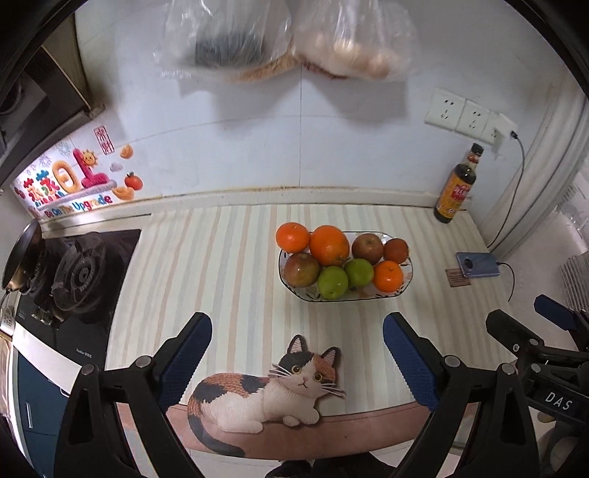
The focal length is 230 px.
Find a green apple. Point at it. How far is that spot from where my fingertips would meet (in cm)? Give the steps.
Where the fingertips would meet: at (295, 308), depth ≈ 13.1 cm
Green apple: at (359, 269), depth ≈ 39.1 cm
Ahead = object depth − fingertip depth = 39.1 − 13.1 = 26.0 cm
Right of the fingertips ≈ 11.2 cm
Down from the fingertips ≈ 0.1 cm
Total distance = √(ahead² + right² + down²) = √(26.0² + 11.2² + 0.1²) = 28.3 cm
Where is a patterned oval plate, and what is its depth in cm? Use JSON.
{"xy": [369, 292], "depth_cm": 41.0}
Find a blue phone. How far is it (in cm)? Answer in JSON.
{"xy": [475, 264], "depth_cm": 45.1}
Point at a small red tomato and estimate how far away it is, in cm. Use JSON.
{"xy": [133, 181], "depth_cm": 46.5}
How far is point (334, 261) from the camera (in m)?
0.400
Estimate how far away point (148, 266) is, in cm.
45.1
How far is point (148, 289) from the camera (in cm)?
41.9
